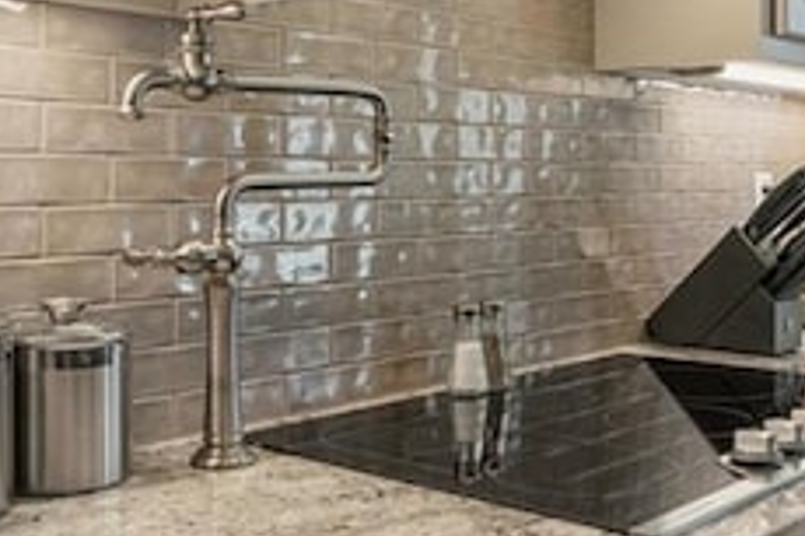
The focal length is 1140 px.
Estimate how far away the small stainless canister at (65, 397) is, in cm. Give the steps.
Opposite edges: (73, 298), (71, 496)
Real span: about 18.2 cm
Span in the image = sqrt((73 - 71)^2 + (496 - 298)^2) = 198 px
Distance = focal length * real span / span in the image = 1140 * 18.2 / 198 = 104.8 cm
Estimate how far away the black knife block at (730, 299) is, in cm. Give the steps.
Opposite edges: (641, 331), (801, 331)
Real span: about 27.8 cm
Span in the image = 801 - 641 = 160 px
Distance = focal length * real span / span in the image = 1140 * 27.8 / 160 = 198.1 cm
